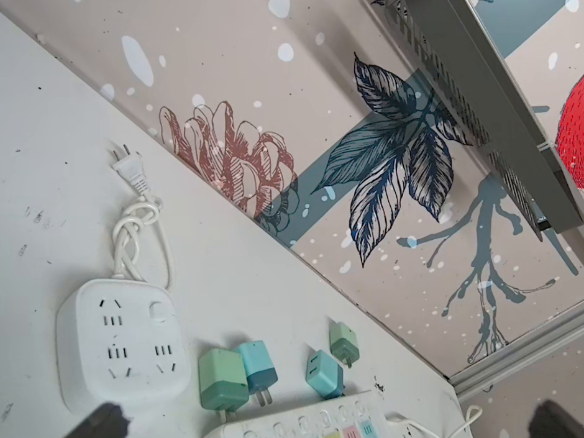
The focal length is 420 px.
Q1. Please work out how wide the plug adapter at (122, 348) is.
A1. 97 millimeters

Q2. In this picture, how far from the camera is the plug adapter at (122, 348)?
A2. 327 millimeters

